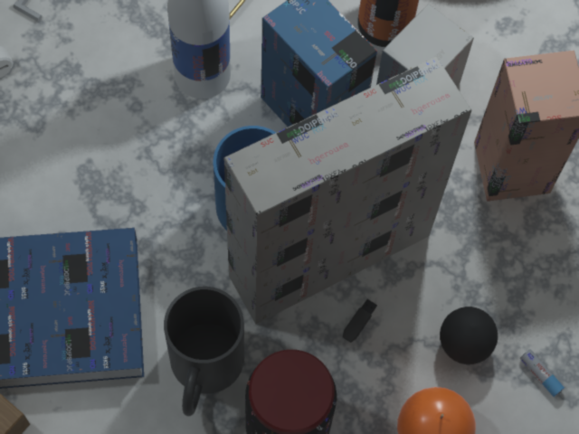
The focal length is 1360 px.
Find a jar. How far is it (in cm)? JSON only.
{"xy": [289, 395], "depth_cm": 118.5}
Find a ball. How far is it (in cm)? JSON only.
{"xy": [469, 335], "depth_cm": 129.2}
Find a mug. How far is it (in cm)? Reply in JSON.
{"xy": [204, 336], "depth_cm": 133.7}
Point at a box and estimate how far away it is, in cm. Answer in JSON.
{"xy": [529, 125], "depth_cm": 124.1}
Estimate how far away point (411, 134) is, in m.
1.11
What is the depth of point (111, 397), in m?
1.32
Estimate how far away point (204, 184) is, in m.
1.40
